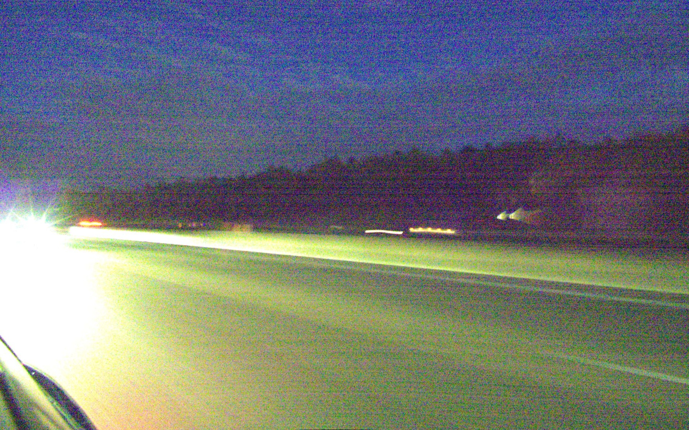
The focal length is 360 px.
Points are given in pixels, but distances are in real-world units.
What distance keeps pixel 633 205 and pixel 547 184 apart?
19.3 ft

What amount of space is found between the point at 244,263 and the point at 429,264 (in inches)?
229

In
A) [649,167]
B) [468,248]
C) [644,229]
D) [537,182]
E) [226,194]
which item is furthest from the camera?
[226,194]

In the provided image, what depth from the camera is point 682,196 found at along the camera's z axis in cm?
2452

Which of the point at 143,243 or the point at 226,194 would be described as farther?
the point at 226,194

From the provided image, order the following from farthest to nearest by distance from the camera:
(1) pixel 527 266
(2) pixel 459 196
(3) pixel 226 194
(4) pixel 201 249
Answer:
(3) pixel 226 194 → (2) pixel 459 196 → (4) pixel 201 249 → (1) pixel 527 266

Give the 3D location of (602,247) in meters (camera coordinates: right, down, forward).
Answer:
(5.51, 0.69, 7.48)

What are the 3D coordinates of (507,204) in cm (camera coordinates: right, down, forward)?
(1551, -84, 3307)

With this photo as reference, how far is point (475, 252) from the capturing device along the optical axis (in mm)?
9224

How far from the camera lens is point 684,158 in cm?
2562

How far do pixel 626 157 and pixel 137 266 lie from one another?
107 ft

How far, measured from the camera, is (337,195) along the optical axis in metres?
47.7

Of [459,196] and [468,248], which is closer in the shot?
[468,248]

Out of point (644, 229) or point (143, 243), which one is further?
point (644, 229)

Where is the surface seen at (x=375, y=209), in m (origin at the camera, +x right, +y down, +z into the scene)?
(4.47, -0.51, 43.40)

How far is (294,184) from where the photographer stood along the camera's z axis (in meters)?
55.9

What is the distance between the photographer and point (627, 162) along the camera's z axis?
2719cm

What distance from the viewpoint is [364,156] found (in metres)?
46.8

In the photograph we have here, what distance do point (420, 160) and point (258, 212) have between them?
27.2m

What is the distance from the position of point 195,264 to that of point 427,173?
3229cm

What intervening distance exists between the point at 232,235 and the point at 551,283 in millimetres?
13284

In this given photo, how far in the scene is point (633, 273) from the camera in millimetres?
7078

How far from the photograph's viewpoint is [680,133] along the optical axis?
25.8 m
